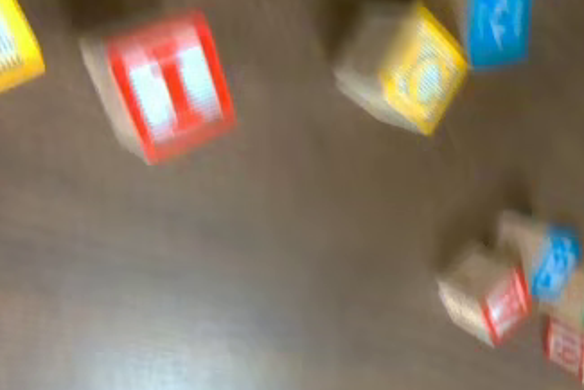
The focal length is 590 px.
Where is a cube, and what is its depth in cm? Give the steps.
Position in the image: (151, 63)
Endpoints: (140, 27), (186, 150)
Apparent size = √((186 − 140)² + (150 − 27)²) = 131 px
Physical size ≈ 3.3 cm
Depth = focal length × physical size ÷ apparent size = 590 × 3.3 ÷ 131 = 14.9 cm
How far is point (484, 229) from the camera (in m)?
0.299
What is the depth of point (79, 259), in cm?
19.5
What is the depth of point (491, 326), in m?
0.285
